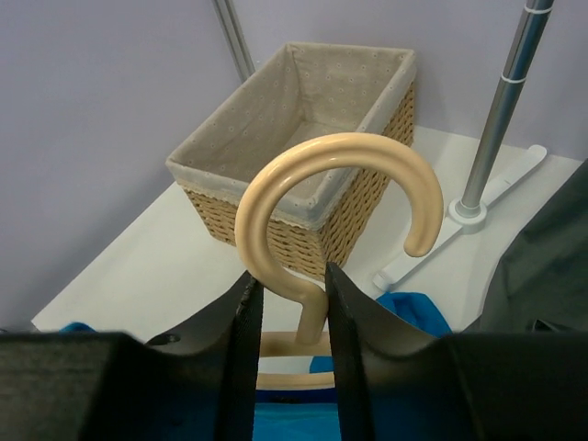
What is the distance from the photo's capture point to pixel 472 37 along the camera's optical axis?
534 mm

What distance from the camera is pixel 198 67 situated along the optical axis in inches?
30.04

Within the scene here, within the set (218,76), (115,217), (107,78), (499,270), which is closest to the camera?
(499,270)

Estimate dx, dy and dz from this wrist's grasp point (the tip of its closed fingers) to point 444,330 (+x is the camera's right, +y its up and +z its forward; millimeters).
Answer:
(185, -113, 297)

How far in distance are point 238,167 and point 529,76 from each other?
47.6 cm

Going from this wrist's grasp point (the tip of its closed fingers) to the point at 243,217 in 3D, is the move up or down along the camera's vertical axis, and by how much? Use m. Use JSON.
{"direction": "up", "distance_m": 0.022}

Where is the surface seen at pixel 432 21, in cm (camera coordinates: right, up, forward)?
(20.8, 31.3, 55.0)

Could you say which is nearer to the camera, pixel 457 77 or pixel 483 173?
pixel 483 173

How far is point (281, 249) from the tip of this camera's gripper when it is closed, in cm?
38.7

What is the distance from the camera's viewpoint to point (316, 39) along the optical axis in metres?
0.696

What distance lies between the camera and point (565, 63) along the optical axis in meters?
0.492

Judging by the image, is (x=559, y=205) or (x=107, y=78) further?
(x=107, y=78)

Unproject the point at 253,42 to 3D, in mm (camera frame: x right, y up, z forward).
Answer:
(-99, 403, 793)

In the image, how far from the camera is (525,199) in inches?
21.96

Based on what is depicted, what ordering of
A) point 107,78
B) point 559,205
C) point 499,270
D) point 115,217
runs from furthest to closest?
1. point 115,217
2. point 107,78
3. point 499,270
4. point 559,205

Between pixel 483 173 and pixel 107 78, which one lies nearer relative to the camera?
pixel 483 173

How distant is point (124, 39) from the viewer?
62.3 centimetres

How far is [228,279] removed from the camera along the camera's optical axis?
586 mm

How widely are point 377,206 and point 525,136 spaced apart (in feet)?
0.912

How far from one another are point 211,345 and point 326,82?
0.684 m

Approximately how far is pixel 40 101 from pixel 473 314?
27.98 inches

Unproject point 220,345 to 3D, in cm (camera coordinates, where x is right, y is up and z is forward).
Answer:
(-1.5, -2.4, 7.0)

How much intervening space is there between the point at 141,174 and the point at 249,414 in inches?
29.07

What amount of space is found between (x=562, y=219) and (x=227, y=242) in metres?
0.484

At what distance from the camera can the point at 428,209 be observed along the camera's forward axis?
11.3cm

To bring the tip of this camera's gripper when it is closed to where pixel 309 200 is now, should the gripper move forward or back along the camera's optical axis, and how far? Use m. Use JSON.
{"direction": "forward", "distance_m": 0.257}

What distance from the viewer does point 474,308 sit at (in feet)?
1.554
